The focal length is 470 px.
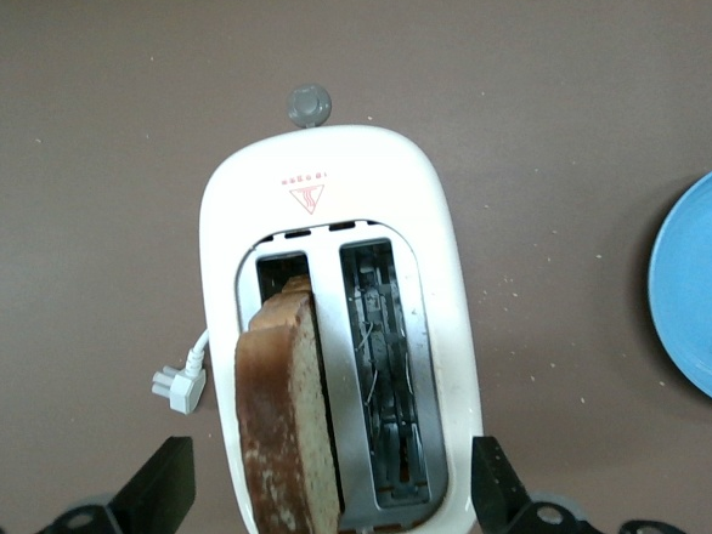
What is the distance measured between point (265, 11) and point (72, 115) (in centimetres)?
19.1

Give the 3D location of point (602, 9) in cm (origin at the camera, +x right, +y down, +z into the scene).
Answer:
(19.9, -20.9, 37.4)

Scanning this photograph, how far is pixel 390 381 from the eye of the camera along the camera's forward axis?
23.9 cm

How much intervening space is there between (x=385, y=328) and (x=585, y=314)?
0.700 feet

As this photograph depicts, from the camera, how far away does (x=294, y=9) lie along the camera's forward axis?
396mm

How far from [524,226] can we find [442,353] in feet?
0.645

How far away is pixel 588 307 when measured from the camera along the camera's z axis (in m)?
0.372

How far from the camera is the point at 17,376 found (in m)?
0.413

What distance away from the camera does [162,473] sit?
12.8cm

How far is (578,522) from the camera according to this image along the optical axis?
0.101 metres

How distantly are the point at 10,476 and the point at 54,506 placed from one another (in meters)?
0.047

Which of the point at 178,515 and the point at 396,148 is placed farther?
the point at 396,148

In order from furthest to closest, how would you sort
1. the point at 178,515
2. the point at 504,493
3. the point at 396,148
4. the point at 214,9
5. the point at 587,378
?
1. the point at 214,9
2. the point at 587,378
3. the point at 396,148
4. the point at 178,515
5. the point at 504,493

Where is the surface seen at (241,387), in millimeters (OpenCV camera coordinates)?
(-39, 41, 159)

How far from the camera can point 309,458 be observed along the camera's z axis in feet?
0.578

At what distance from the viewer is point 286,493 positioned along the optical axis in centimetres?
15.4

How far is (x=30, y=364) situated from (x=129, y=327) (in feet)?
0.315

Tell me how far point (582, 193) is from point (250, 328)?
30.5cm

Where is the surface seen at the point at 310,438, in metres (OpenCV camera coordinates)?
(-0.018, 0.068, 0.184)

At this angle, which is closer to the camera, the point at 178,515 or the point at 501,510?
the point at 501,510

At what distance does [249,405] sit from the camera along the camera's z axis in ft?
0.512

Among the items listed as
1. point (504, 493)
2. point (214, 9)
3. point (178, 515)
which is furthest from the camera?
point (214, 9)

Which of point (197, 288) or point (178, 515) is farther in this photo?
point (197, 288)
